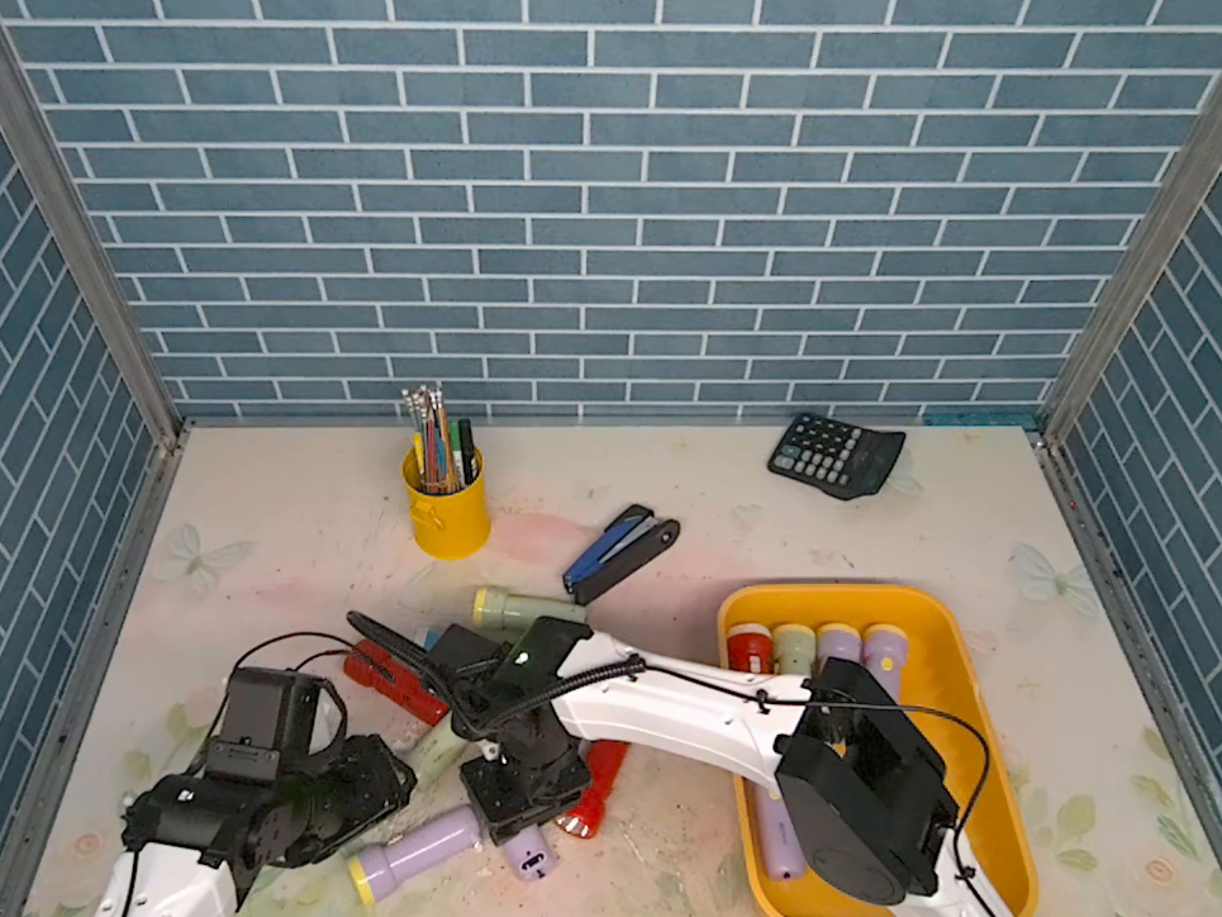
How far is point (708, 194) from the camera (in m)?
1.024
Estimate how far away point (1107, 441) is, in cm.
117.9
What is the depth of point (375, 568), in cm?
109.3
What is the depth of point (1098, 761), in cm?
94.9
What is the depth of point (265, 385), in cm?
124.8
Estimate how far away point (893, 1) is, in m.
0.875
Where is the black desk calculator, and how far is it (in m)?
(842, 461), 1.175 m
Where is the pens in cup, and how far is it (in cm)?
(445, 457), 105.4 cm
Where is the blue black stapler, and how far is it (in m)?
(638, 533), 1.093 m
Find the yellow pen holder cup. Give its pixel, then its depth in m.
(450, 526), 1.053 m
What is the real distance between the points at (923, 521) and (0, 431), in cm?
103.1
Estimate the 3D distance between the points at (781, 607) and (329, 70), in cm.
71.8
